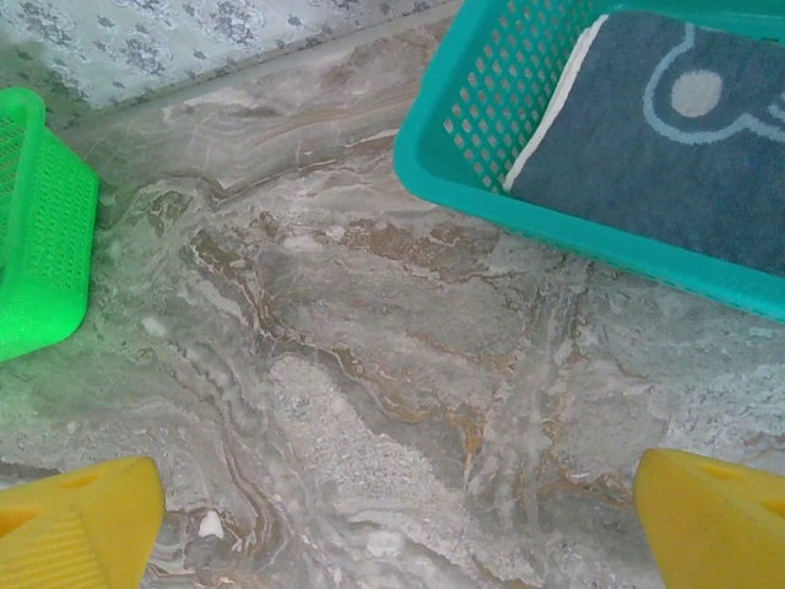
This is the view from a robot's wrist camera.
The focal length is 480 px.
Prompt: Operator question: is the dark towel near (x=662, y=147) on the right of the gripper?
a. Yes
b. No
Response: a. Yes

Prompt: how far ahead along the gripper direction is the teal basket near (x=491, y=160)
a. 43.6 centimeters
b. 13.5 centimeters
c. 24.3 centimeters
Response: c. 24.3 centimeters

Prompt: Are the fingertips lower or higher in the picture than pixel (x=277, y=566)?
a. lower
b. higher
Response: b. higher

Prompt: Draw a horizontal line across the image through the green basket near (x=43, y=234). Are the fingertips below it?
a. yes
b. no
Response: a. yes

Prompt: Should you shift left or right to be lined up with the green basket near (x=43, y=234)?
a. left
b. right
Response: a. left

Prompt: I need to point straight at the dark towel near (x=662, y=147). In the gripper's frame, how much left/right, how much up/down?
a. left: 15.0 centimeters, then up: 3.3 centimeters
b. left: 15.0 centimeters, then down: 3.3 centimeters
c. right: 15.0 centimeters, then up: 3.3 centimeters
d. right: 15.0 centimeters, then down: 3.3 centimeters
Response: c. right: 15.0 centimeters, then up: 3.3 centimeters

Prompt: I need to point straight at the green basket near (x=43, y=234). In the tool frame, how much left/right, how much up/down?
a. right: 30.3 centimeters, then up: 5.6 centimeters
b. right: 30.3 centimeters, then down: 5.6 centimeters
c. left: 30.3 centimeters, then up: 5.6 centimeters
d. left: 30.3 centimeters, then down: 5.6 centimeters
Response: d. left: 30.3 centimeters, then down: 5.6 centimeters

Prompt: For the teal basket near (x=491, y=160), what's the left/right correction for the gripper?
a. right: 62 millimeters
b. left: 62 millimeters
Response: a. right: 62 millimeters

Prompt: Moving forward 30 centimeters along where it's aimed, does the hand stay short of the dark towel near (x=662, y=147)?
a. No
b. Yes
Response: a. No

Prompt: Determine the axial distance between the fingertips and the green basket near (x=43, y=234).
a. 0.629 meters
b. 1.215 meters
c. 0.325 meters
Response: c. 0.325 meters

